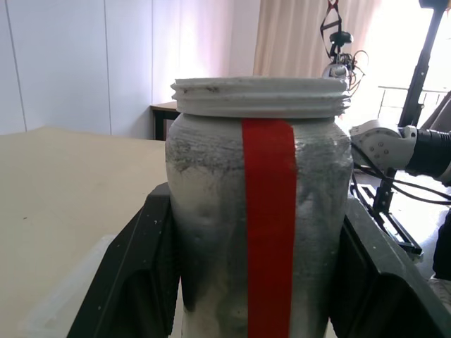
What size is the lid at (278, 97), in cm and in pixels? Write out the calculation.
Physical size ≈ 4.0 cm
Opposite edges: (173, 97), (349, 97)
Size in the image = 349 - 173 = 176 px
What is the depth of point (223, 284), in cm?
6.5
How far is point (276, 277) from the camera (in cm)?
6.2
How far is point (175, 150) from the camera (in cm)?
6.4
